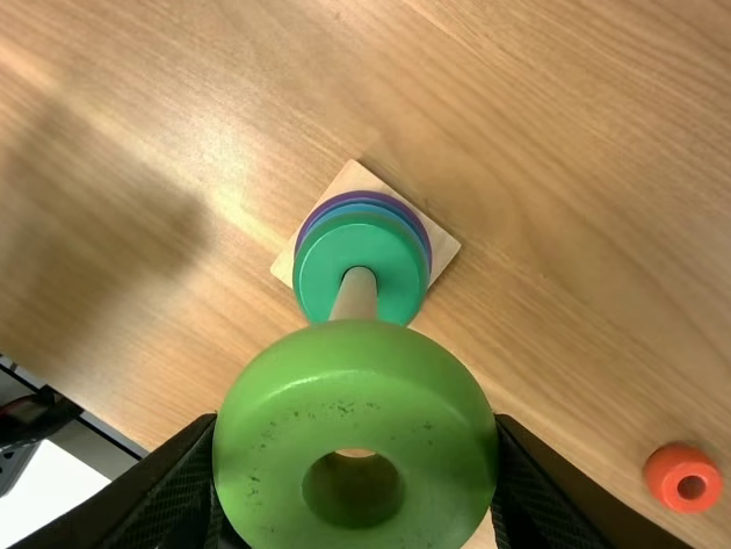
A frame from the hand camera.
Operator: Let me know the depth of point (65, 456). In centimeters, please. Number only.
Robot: 32.4
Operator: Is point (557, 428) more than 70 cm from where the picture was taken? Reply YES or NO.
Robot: NO
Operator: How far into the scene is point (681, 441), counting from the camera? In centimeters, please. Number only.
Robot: 30.7
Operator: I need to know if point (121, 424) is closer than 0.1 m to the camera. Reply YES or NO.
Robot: NO
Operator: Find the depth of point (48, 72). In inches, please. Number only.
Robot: 10.7
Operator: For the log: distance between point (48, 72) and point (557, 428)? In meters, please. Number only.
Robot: 0.402
